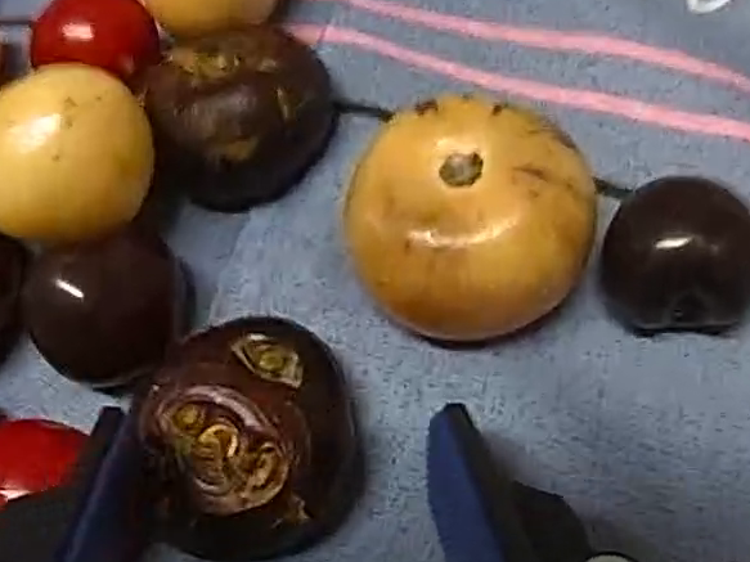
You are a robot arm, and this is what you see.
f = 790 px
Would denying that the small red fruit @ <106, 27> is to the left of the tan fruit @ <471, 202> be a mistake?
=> yes
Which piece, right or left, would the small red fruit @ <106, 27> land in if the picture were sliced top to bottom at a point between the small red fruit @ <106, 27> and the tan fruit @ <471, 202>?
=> left
